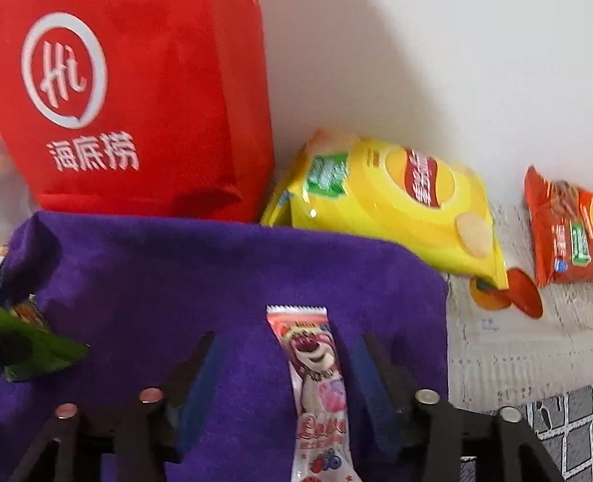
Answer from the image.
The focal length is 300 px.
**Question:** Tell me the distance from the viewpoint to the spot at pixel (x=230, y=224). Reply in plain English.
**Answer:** Maybe 18.6 cm.

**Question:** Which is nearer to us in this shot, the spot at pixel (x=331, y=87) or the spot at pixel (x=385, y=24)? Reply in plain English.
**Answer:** The spot at pixel (x=385, y=24).

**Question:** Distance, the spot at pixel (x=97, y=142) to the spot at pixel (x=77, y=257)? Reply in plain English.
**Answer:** Close to 10.9 cm.

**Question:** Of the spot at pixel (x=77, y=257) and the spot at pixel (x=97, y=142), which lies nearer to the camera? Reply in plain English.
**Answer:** The spot at pixel (x=97, y=142).

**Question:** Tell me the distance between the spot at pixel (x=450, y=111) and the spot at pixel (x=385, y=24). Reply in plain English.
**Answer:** My estimate is 9.8 cm.

